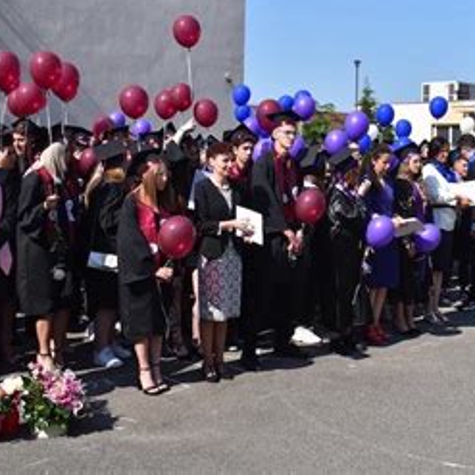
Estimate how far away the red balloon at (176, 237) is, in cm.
609.4
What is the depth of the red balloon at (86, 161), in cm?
776.2
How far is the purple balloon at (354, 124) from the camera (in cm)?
1018.8
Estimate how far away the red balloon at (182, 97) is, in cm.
1039.8
